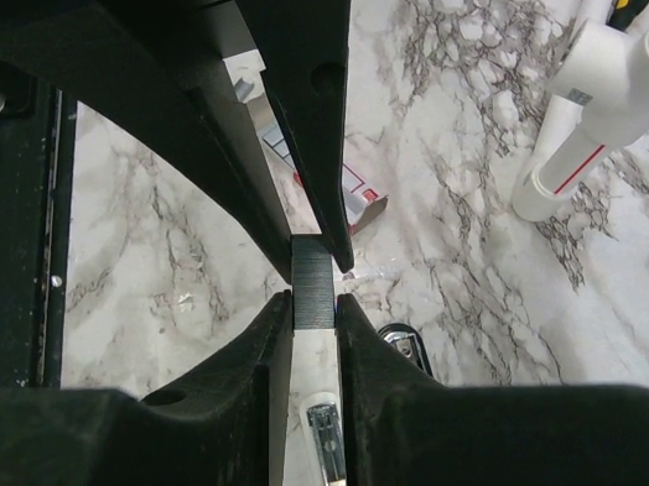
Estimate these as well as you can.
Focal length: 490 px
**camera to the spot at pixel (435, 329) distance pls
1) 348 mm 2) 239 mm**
1

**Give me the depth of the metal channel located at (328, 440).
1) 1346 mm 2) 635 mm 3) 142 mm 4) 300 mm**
4

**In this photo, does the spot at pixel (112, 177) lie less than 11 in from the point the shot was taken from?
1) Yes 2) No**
2

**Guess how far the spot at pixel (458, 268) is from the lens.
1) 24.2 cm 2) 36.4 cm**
2

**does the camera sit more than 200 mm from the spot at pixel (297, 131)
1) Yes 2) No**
2

